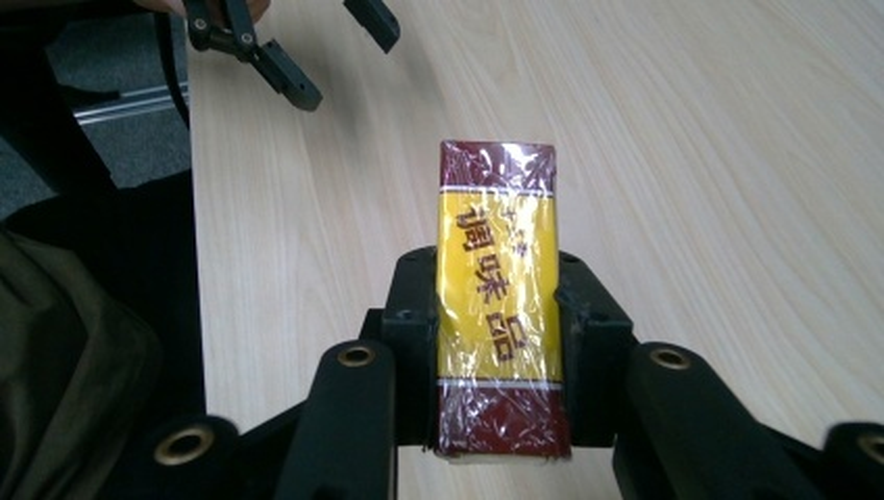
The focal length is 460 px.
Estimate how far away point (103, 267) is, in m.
0.392
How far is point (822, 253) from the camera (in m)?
0.291
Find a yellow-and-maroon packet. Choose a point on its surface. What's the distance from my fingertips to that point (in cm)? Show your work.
Where the fingertips would meet: at (477, 276), depth: about 11.2 cm
Yellow-and-maroon packet: at (501, 407), depth: about 7.9 cm
Ahead = object depth - fingertip depth = 7.9 - 11.2 = -3.3 cm
Right of the fingertips: about 0.2 cm
Down from the fingertips: about 2.1 cm
Distance = sqrt(ahead^2 + right^2 + down^2) = sqrt((-3.3)^2 + 0.2^2 + 2.1^2) = 3.9 cm
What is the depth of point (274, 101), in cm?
35.5
